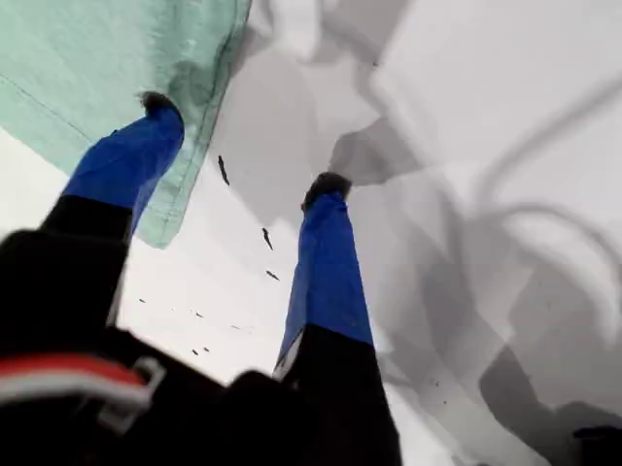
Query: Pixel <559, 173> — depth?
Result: around 5.1 inches
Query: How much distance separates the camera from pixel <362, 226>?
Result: around 6.8 inches
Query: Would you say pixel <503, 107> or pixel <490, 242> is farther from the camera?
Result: pixel <490, 242>
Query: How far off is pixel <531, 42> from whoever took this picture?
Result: around 4.4 inches
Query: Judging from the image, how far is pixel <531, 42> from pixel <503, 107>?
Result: around 0.7 inches
